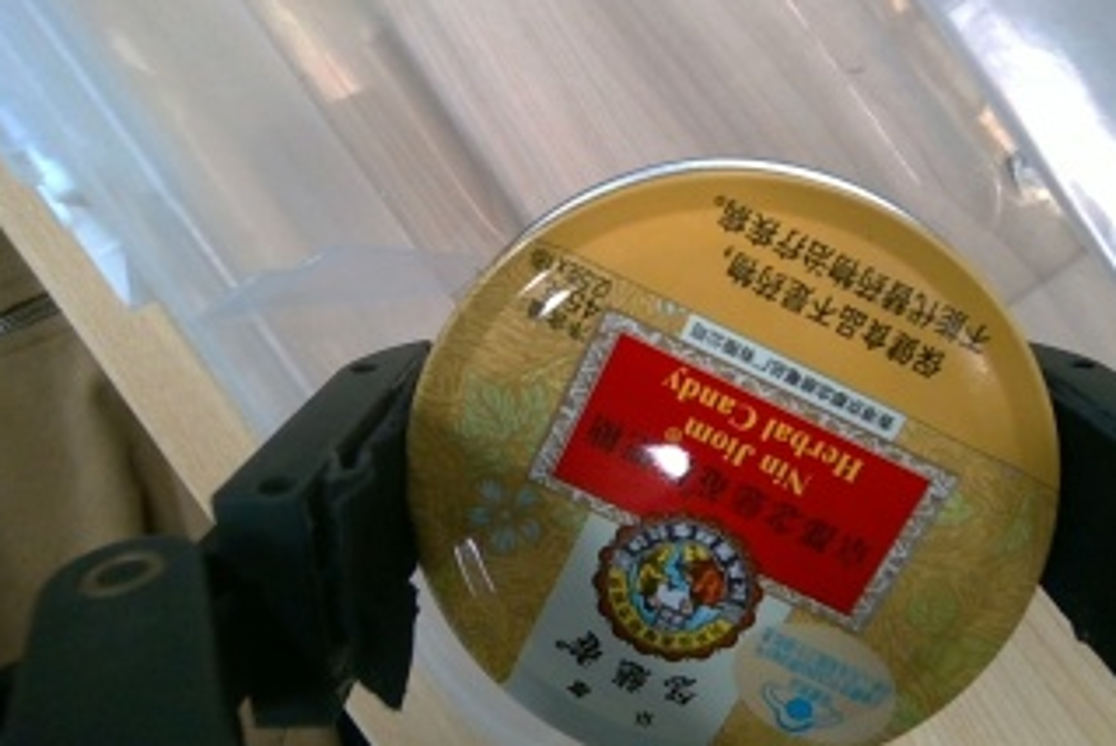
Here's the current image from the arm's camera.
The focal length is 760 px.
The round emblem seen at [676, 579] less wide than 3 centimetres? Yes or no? yes
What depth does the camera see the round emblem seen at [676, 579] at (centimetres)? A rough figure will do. About 7 centimetres from the camera.
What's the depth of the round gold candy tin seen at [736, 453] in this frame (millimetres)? Looks like 71 millimetres.
